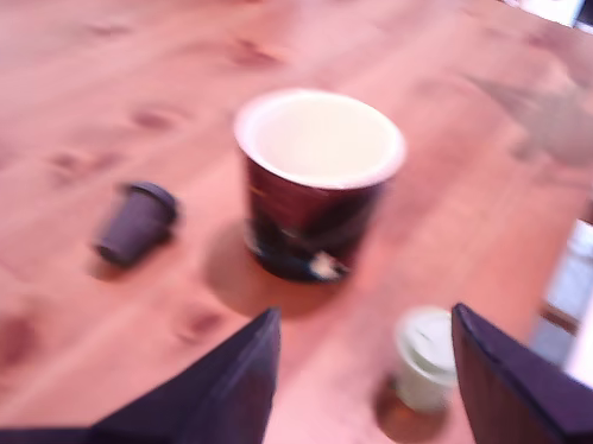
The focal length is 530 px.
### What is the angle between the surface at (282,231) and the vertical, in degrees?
5

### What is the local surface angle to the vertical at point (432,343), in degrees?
85

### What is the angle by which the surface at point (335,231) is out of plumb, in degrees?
5

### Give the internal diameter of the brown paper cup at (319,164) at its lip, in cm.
7.7

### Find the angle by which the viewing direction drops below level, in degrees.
44

